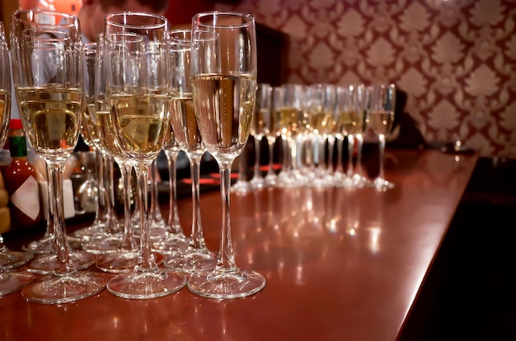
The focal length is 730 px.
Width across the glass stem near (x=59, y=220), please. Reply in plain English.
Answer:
Roughly 8 millimetres.
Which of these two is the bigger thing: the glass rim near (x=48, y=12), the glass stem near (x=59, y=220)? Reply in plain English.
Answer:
The bigger one is the glass stem.
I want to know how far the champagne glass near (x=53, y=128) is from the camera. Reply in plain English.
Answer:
It's about 571 millimetres away.
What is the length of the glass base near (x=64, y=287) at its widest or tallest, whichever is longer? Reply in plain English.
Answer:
I'd say 67 millimetres.
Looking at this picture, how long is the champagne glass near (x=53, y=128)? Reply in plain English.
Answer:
I make the champagne glass near (x=53, y=128) about 228 millimetres.
